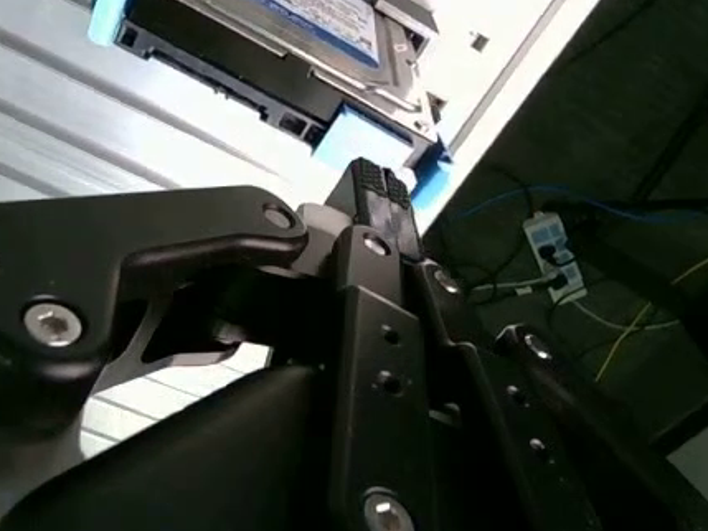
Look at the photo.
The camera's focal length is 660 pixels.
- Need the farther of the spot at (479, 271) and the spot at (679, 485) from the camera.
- the spot at (479, 271)
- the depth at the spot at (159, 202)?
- 0.099 metres
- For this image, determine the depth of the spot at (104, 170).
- 0.380 metres
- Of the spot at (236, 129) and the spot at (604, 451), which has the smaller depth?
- the spot at (604, 451)
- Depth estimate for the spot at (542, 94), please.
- 1.219 metres
